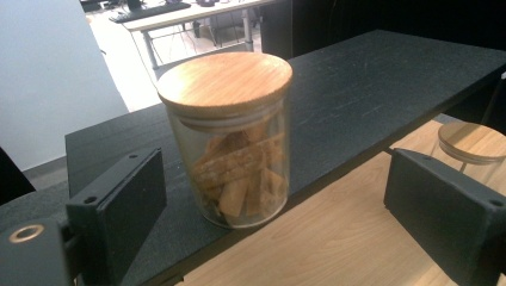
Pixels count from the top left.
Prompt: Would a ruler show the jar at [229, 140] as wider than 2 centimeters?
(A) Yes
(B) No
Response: A

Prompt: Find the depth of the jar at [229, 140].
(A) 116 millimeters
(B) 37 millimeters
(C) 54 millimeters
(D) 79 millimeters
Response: A

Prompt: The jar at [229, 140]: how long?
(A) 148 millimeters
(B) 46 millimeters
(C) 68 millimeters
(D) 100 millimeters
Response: D

